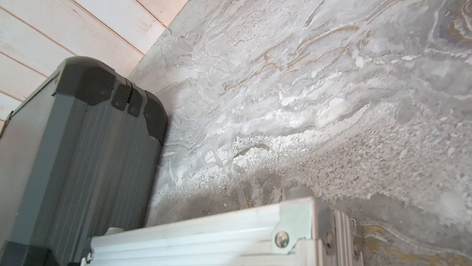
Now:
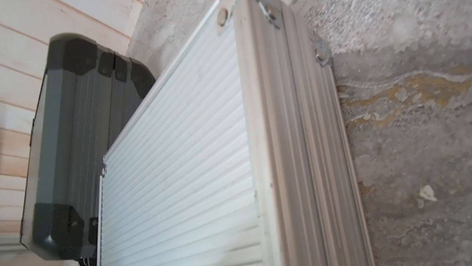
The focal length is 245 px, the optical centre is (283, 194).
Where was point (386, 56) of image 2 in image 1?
[431, 222]
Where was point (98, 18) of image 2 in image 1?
[112, 27]
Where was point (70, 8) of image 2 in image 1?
[85, 11]
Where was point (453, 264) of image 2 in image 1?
out of view
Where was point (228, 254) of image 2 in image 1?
out of view
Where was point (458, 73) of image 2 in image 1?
out of view
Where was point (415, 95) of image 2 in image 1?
out of view
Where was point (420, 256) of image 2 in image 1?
out of view
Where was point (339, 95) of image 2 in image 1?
[377, 236]
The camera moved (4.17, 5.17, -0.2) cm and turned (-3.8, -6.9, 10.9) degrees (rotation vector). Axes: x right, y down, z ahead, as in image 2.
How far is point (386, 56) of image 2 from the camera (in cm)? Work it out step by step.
In image 1: (431, 222)
Lens distortion: small, but non-square pixels can throw off triangulation
Depth ≈ 11.9 cm
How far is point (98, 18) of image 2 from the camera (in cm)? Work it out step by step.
In image 1: (112, 27)
Lens distortion: small, but non-square pixels can throw off triangulation
Depth ≈ 41.3 cm
